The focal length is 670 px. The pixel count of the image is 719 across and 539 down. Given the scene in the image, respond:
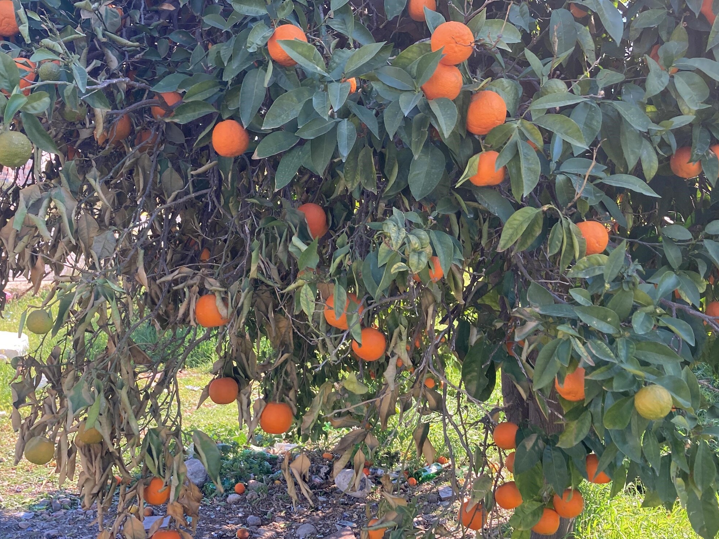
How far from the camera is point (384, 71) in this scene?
1.07 meters

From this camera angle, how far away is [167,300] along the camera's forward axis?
74.0 inches

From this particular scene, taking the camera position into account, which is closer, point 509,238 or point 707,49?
point 509,238

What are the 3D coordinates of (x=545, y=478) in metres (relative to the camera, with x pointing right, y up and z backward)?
(0.36, -0.41, -1.32)

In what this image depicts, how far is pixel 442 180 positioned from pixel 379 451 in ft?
7.26

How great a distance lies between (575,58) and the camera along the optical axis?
58.6 inches

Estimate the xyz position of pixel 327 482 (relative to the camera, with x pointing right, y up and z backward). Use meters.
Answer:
(-0.18, -1.16, -3.63)

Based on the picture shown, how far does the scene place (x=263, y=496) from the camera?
137 inches

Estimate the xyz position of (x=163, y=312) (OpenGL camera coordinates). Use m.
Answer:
(-0.57, -0.12, -1.91)

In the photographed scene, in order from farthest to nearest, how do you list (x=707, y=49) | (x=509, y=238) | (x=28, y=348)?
(x=28, y=348) > (x=707, y=49) > (x=509, y=238)

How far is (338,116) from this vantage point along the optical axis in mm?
1117

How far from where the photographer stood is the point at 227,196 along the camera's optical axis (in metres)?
1.50

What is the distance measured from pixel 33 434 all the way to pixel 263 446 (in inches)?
107

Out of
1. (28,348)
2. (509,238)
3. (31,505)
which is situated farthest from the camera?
(28,348)

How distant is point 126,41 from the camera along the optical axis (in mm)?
1313

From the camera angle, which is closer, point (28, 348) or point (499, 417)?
point (499, 417)

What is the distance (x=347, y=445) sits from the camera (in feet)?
4.71

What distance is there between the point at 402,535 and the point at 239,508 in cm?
215

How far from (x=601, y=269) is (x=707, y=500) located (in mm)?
420

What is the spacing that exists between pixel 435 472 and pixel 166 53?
9.18 ft

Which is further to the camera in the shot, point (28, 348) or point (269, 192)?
point (28, 348)

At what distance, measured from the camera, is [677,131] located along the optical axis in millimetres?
1385

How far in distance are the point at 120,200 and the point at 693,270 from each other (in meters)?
1.35
